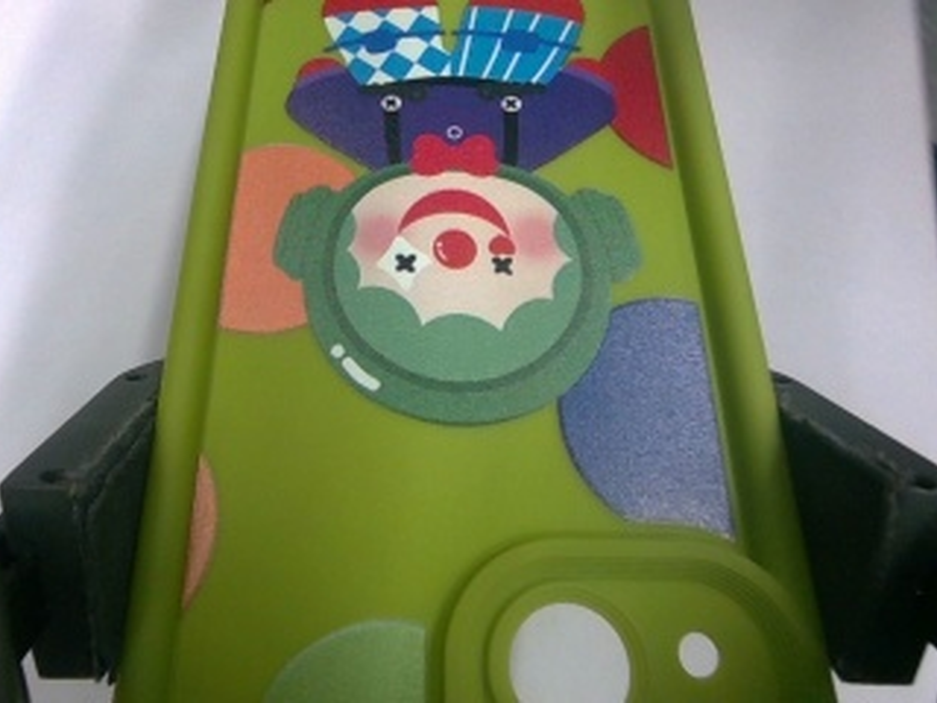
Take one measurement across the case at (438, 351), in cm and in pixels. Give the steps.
Physical size ≈ 6.8 cm
Edges: (171, 351), (762, 351)
Size in the image = 762 − 171 = 591 px
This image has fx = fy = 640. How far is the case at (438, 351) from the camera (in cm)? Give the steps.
Depth = focal length × physical size / size in the image = 640 × 6.8 / 591 = 7.4 cm
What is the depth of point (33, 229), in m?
0.167
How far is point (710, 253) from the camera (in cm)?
7.7
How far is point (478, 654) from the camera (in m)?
0.062
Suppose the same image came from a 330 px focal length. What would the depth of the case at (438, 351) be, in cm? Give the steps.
Depth = focal length × physical size / size in the image = 330 × 6.8 / 591 = 3.8 cm
